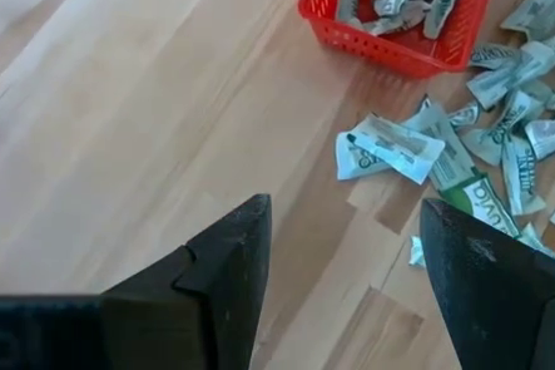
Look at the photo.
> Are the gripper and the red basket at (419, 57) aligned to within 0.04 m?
No.
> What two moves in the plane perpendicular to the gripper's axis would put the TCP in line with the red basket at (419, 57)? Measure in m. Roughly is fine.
Right: 0.05 m; up: 0.02 m.
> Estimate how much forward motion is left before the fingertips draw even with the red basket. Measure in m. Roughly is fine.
Around 0.16 m.
